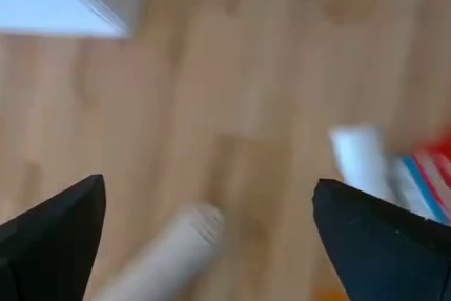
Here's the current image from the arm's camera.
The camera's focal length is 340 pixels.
(1) Which way to the white gauze roll at <154, 264> from the tool tip, left or right?
[A] left
[B] right
Solution: [A] left
(2) Where does the white gauze roll at <154, 264> lie vertically with respect to the gripper's line of approach, according to the wrist camera?
[A] up by 189 mm
[B] down by 189 mm
Solution: [B] down by 189 mm
(3) What's the distance to the white gauze roll at <154, 264> from the camera position?
[A] 343 mm
[B] 688 mm
Solution: [A] 343 mm
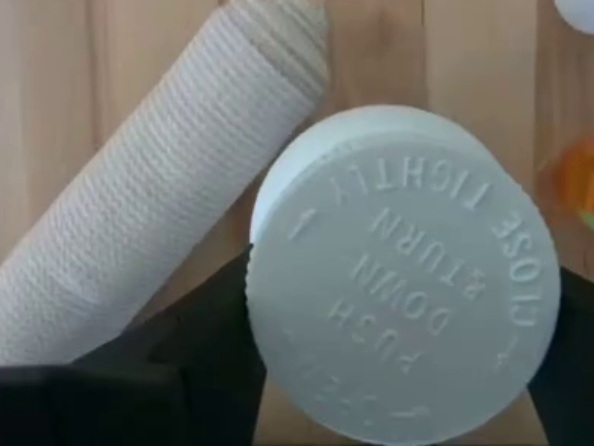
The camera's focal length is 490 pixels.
(4) What's the distance to the white pill bottle from the camera position?
[A] 37 mm
[B] 9 mm
[C] 76 mm
[D] 18 mm
Solution: [C] 76 mm
